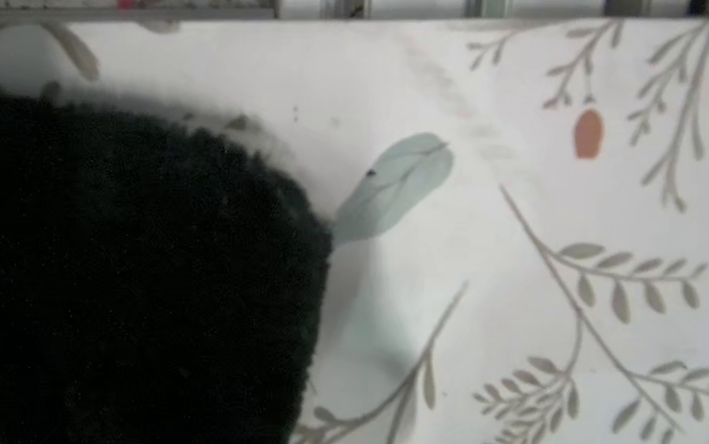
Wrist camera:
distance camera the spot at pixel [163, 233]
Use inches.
3.5
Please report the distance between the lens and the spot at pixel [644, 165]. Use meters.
0.115
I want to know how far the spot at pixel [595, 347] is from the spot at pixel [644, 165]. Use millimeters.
38
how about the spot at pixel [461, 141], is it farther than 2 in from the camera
yes
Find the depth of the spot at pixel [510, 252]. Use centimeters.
11.6
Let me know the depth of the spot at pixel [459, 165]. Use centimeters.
10.9
